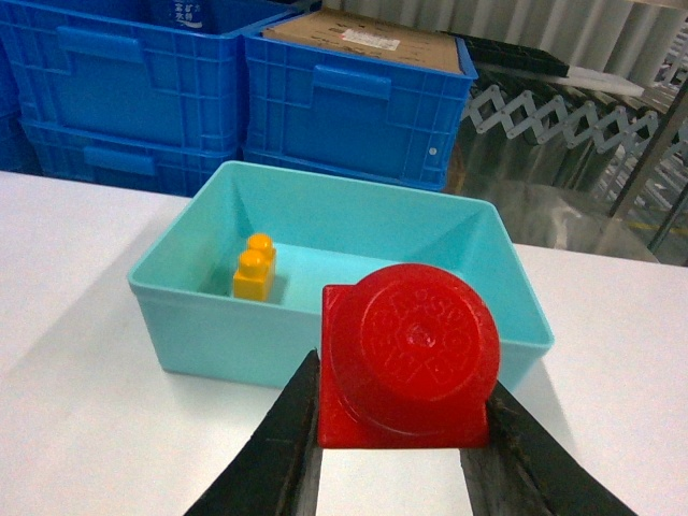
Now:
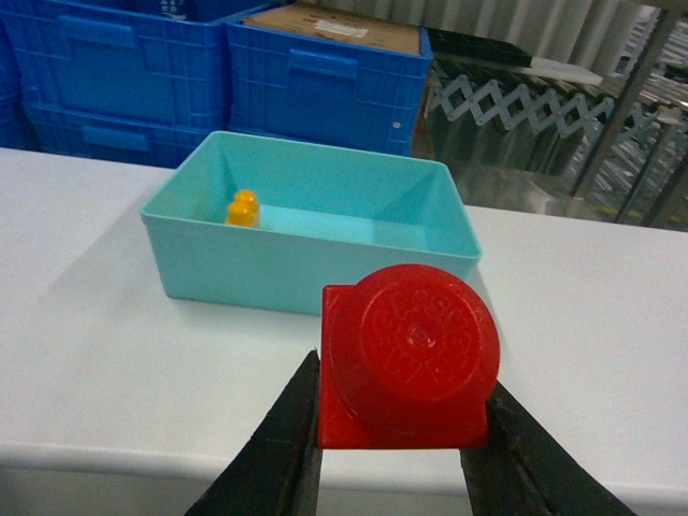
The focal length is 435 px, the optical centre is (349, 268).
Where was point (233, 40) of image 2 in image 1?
[251, 54]
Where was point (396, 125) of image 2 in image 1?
[432, 151]
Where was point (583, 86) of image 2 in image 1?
[623, 98]
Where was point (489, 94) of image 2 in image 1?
[522, 105]
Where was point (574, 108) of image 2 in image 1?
[614, 121]
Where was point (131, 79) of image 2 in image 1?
[137, 96]
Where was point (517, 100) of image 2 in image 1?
[552, 112]
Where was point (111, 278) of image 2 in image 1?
[99, 345]
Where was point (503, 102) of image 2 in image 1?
[537, 114]
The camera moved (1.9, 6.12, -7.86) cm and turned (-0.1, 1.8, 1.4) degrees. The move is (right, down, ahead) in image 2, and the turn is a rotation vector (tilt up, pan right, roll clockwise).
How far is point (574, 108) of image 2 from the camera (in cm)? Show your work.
In image 1: (614, 121)
Lens distortion: small
Corrected for the turn = (614, 121) rotated by (0.1, -1.8, -1.4) degrees = (592, 117)
Disparity in x = 592 - 574 = 18 px
Pixels from centre = 592 - 349 = 243 px
Depth = (focal length * move right - pixels from centre * move ahead) / disparity = (435 * 1.9 - 243 * (-7.86)) / 18 = (826.5 - (-1909.98)) / 18 = 2736.48 / 18 = 152.0 cm
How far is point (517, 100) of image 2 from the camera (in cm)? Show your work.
In image 1: (552, 112)
Lens distortion: small
Corrected for the turn = (552, 112) rotated by (0.1, -1.8, -1.4) degrees = (532, 109)
Disparity in x = 532 - 517 = 15 px
Pixels from centre = 532 - 349 = 183 px
Depth = (focal length * move right - pixels from centre * move ahead) / disparity = (435 * 1.9 - 183 * (-7.86)) / 15 = (826.5 - (-1438.38)) / 15 = 2264.88 / 15 = 151.0 cm
